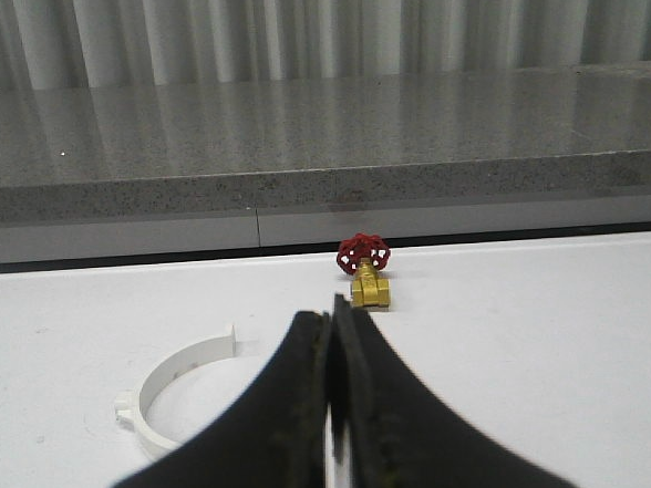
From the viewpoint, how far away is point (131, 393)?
0.38 m

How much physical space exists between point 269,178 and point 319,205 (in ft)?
0.20

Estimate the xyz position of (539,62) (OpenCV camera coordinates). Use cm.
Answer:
(42.6, -36.1, 106.9)

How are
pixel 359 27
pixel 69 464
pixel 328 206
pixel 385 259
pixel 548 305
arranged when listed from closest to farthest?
pixel 69 464
pixel 548 305
pixel 385 259
pixel 328 206
pixel 359 27

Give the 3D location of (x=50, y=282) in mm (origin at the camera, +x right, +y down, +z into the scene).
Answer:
(-283, 39, 567)

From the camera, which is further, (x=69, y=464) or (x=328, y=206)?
(x=328, y=206)

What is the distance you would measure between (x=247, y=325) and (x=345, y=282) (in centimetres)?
10.8

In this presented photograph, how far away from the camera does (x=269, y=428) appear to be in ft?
0.24

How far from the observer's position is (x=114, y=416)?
1.268ft

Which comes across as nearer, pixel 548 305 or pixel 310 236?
pixel 548 305

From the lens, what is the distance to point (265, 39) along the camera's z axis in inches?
39.38

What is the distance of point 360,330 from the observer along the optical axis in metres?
0.11

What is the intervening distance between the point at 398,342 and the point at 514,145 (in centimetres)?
27.6

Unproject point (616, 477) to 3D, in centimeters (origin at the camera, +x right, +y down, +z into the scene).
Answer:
(16.5, 13.2, 31.5)

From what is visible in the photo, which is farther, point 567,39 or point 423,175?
point 567,39

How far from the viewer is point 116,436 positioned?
369mm

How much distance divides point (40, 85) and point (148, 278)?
2.187 ft

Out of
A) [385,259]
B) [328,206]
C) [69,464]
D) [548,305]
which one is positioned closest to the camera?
[69,464]

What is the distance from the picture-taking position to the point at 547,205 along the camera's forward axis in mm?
589

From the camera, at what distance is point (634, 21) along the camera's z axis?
1.03 meters

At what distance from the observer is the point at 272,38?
0.98 metres

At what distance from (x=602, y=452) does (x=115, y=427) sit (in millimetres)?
311

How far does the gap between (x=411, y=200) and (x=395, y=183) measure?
2.7 centimetres
